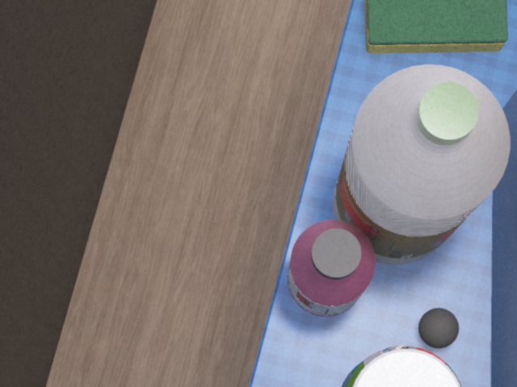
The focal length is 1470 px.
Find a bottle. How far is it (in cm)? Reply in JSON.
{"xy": [421, 160], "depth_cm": 77.7}
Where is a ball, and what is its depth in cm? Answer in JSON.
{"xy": [439, 328], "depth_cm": 100.9}
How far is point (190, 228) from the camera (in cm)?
191.7
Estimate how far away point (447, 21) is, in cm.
104.1
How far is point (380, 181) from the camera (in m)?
0.808
